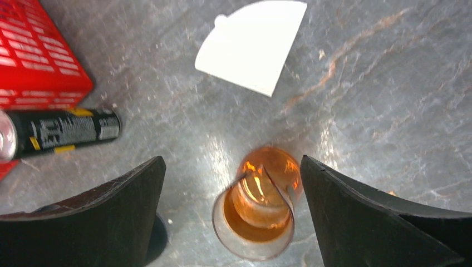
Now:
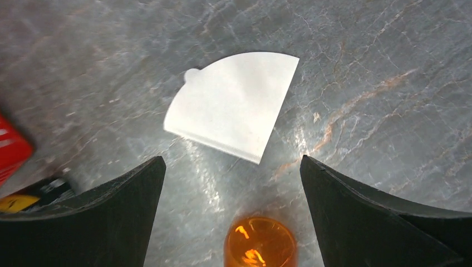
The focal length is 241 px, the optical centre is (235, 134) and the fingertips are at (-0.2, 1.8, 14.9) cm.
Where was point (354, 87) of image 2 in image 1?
[355, 27]
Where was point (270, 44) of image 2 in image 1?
out of view
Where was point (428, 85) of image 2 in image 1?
[422, 22]
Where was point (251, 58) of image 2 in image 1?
[267, 5]
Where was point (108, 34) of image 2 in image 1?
out of view
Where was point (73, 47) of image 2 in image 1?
[134, 5]
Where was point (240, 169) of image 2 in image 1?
[254, 103]
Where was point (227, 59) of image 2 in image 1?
[248, 7]
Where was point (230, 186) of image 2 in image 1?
[245, 119]
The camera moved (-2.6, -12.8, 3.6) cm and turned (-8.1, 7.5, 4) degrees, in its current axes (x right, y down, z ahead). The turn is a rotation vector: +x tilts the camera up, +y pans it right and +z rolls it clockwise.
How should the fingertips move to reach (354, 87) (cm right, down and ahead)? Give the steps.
Same point in image 1: (355, 27)
Lens distortion: small
Without the rotation = (355, 27) rotated by (8.1, -7.5, -4) degrees = (316, -17)
Disparity in y = -17 - 87 = -104 px
Pixels from centre = -17 - 134 = -151 px
Depth = (focal length * move down - pixels from centre * move ahead) / disparity = (241 * (-12.8) - (-151) * 3.6) / (-104) = (-3084.8 - (-543.6)) / (-104) = -2541.2 / (-104) = 24.4 cm
Right of the camera ~ 12.2 cm
Down from the camera ~ -4.7 cm
Offset = (right, down, depth) - fingertips = (12.2, -4.7, 24.4) - (-0.2, 1.8, 14.9) = (12.4, -6.5, 9.5) cm
Between the fingers? no
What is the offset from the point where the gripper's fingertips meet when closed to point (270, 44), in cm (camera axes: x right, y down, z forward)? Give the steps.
Same point in image 1: out of view, so can't triangulate
Estimated depth ~ 24.0 cm
Right of the camera = (x - centre x) * depth / focal length = (270 - 235) * 24.0 / 241 = 3.5 cm
Down from the camera = (y - centre y) * depth / focal length = (44 - 134) * 24.0 / 241 = -9.0 cm
Offset = (right, down, depth) - fingertips = (3.5, -9.0, 24.0) - (-0.2, 1.8, 14.9) = (3.7, -10.8, 9.1) cm
Between the fingers? no
